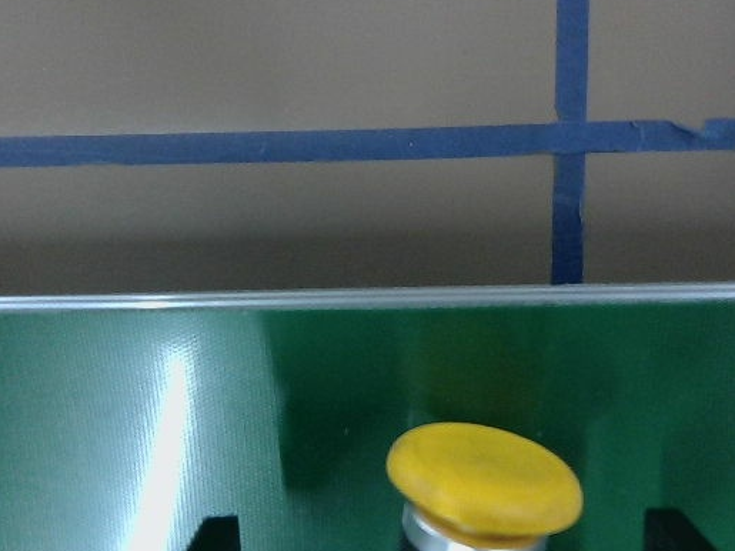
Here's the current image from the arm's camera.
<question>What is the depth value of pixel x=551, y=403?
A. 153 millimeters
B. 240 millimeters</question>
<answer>A</answer>
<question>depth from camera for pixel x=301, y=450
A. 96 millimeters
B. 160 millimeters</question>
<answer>B</answer>
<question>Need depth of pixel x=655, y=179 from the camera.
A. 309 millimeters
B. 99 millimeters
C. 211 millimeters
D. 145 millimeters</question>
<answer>C</answer>
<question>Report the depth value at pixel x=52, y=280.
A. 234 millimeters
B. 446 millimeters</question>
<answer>A</answer>
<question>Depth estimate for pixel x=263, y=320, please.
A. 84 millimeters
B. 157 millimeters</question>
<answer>B</answer>
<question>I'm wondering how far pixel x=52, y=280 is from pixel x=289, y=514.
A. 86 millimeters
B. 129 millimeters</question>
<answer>B</answer>
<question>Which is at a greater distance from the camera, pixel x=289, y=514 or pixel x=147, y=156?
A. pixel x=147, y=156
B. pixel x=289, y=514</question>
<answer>A</answer>
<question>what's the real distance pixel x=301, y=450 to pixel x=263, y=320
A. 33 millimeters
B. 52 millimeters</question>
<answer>A</answer>
